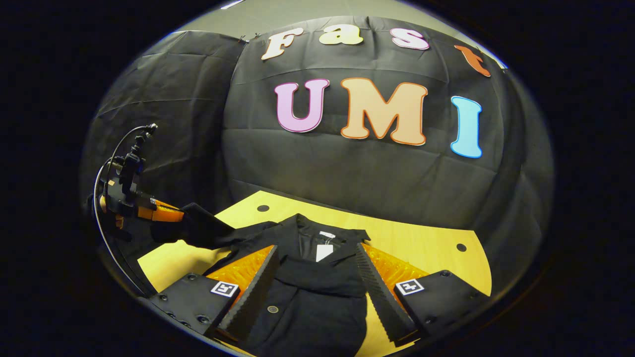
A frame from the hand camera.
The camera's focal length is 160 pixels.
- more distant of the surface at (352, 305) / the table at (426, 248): The table at (426, 248).
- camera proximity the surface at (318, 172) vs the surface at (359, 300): The surface at (359, 300).
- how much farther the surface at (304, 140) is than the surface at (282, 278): 37.2 cm.
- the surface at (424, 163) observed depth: 53.4 cm.
